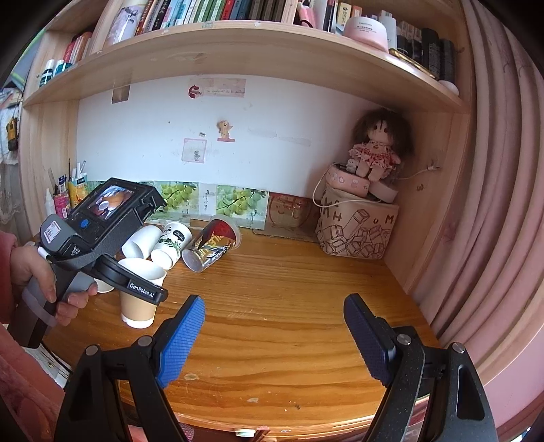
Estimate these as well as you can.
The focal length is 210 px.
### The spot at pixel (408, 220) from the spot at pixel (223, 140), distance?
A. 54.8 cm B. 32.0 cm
A

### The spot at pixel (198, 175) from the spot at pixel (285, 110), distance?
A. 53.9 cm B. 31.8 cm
B

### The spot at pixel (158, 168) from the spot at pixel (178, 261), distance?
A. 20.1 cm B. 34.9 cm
B

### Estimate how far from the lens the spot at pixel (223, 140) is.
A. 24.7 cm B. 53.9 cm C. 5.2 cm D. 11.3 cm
B

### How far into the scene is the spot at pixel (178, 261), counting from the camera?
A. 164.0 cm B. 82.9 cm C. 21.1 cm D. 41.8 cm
D

